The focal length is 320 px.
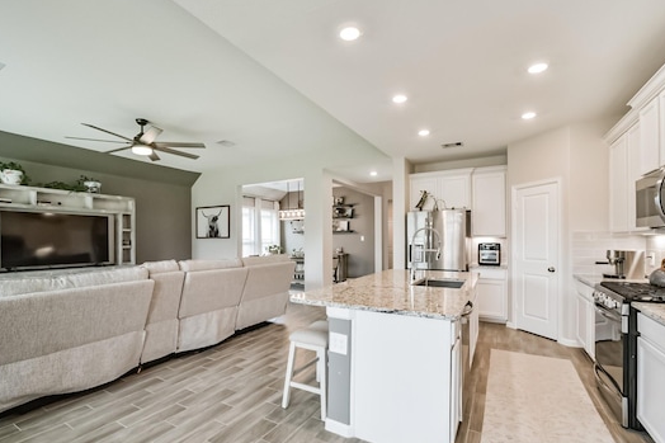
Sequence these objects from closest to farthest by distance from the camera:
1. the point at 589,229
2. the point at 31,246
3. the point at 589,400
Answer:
the point at 589,400, the point at 589,229, the point at 31,246

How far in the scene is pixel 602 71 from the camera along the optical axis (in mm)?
2813

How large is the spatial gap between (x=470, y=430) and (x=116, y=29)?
395 centimetres

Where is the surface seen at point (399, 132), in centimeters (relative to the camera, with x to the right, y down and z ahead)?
(82, -111, 415)

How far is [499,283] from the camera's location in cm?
481

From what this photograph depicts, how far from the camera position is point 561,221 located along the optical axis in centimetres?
410

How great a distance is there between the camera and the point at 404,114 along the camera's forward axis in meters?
3.56

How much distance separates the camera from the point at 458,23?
2075 millimetres

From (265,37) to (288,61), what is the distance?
0.32 m

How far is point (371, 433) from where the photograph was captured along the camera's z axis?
2.00 meters

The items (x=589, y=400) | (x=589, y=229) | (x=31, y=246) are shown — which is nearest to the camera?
(x=589, y=400)

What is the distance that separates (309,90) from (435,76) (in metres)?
1.08

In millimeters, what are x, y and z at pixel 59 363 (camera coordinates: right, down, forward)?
(-2082, 1082, 2260)

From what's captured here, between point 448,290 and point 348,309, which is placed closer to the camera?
point 348,309

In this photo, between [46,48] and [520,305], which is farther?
[520,305]

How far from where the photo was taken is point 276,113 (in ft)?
14.0

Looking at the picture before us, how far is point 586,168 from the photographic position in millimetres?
4048

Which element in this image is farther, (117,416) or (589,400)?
(589,400)

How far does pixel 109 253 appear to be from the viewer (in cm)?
597

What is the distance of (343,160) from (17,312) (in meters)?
4.73

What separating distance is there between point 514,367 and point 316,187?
412 centimetres

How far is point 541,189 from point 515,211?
0.42m

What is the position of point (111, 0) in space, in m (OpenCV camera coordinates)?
(-1.54, -1.52, 2.20)
